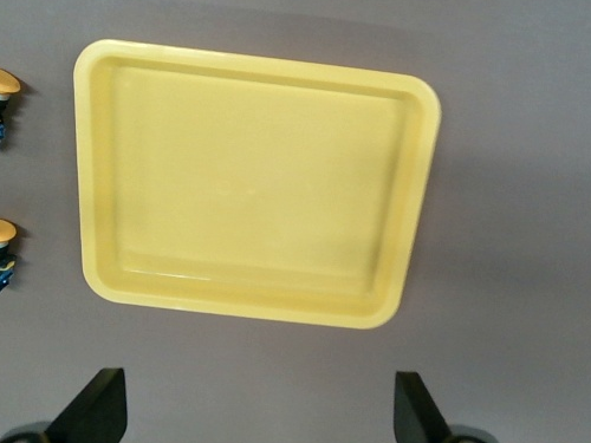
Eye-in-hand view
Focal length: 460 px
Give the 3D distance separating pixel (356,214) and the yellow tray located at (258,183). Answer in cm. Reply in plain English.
Pixel (356,214) and the yellow tray located at (258,183) are 10.7 cm apart.
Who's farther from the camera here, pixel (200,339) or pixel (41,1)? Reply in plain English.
Comparing pixel (41,1) and pixel (200,339), the more distant object is pixel (200,339).
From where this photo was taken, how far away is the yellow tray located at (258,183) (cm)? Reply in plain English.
The picture puts the yellow tray located at (258,183) at a depth of 46.9 cm.
